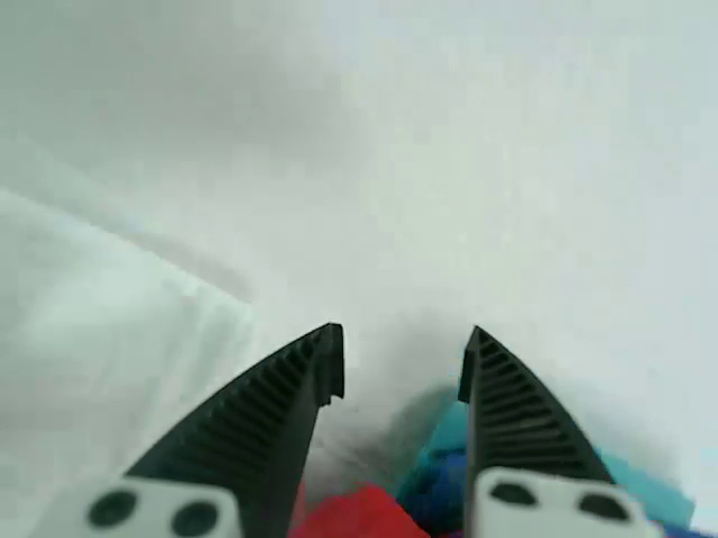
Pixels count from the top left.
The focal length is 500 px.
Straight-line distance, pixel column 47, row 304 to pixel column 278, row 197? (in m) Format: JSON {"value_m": 0.092}
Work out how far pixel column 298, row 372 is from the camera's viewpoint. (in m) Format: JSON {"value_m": 0.113}
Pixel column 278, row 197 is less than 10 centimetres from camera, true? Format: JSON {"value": false}
